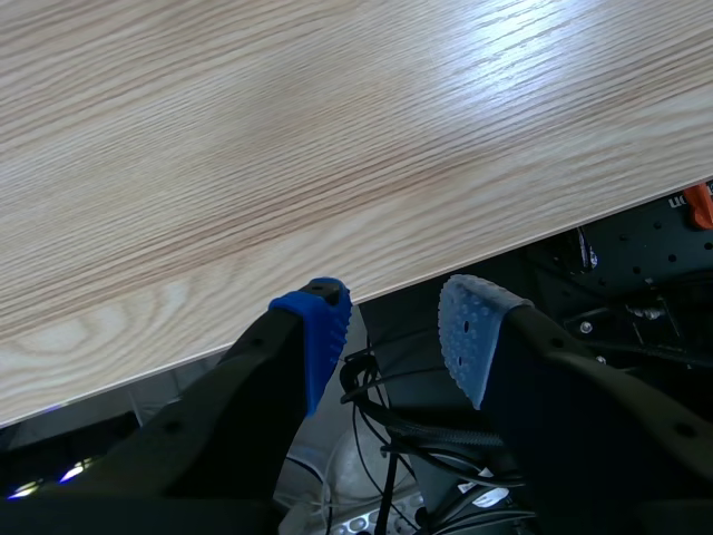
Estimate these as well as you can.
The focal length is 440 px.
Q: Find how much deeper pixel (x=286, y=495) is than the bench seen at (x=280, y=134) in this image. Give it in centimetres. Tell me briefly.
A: 67.9 cm behind.
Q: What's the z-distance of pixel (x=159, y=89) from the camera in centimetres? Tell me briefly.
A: Close to 20.1 cm.
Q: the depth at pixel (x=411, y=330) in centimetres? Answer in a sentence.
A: Pixel (x=411, y=330) sits about 39.4 cm away.
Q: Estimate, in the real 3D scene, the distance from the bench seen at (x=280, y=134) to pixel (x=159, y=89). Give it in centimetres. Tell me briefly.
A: Around 6.4 cm.
